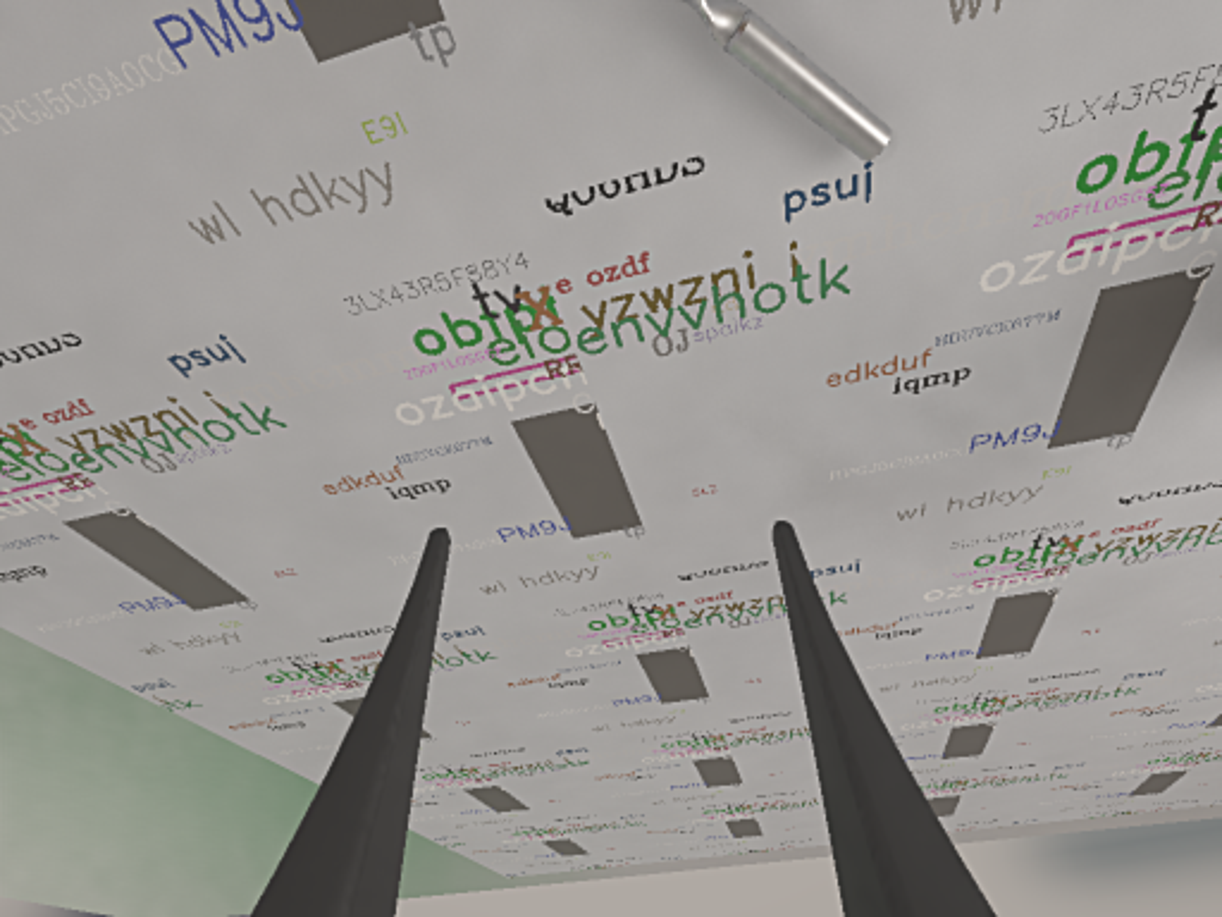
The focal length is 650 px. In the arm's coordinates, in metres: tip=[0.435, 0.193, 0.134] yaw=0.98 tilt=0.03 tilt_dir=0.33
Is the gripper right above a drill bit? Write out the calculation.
Drill bit: at (793, 75)
Going straight down, the gripper lands at: (598, 259)
Gap right in the image ~ 0.048 m
Gap up in the image ~ 0.053 m
Image right, in the arm's axes = (cos(yaw), sin(yaw)) = (cos(0.98), sin(0.98)) = (0.557, 0.830)
Image up, in the arm's axes = (-sin(yaw), cos(yaw)) = (-0.830, 0.557)
Move = gap right * image right + gap up * image up = 0.048 * (0.557, 0.830) + 0.053 * (-0.830, 0.557) = (-0.017, 0.069) m
New position = tip + move = (0.435, 0.193) + (-0.017, 0.069) = (0.418, 0.262) m
Distance to move = sqrt((-0.017)**2 + 0.069**2) = 0.071 m
Lined up (within 0.02 m)? 0.071 >= 0.02, so no
